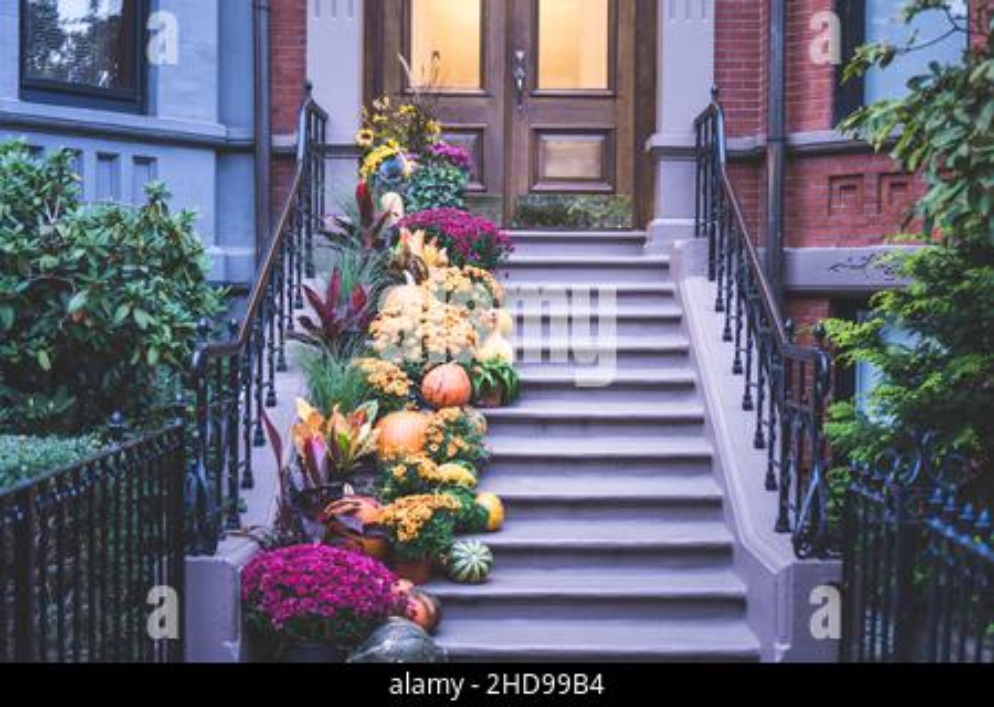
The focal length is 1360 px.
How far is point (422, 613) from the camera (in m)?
6.414
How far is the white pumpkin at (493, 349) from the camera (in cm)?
829.7
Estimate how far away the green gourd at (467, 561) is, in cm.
680.1
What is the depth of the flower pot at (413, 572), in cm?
681.2
